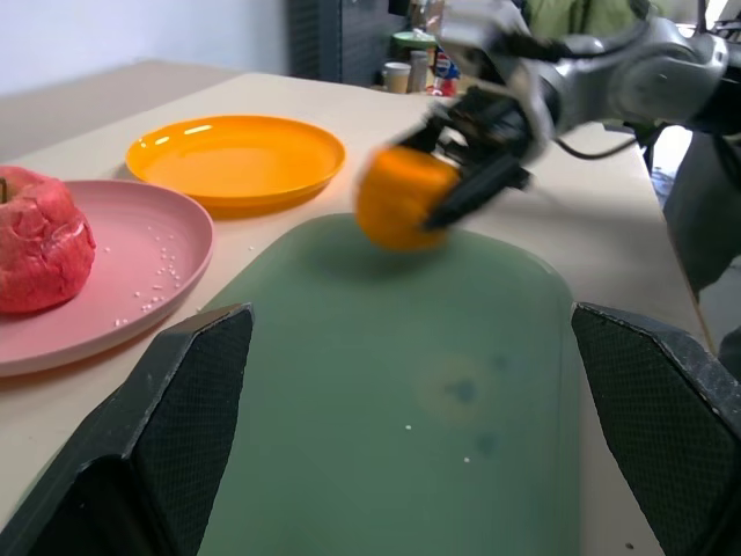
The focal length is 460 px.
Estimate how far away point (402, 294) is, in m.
0.288
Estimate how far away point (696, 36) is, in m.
0.308
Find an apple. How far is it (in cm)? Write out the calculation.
Location: (48, 243)
Edge pixels: (48, 177), (48, 307)
Span in the image = 307 - 177 = 130 px
Real span ≈ 7.2 cm
Depth = focal length * real span / span in the image = 460 * 7.2 / 130 = 25.5 cm
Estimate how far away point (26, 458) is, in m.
0.192
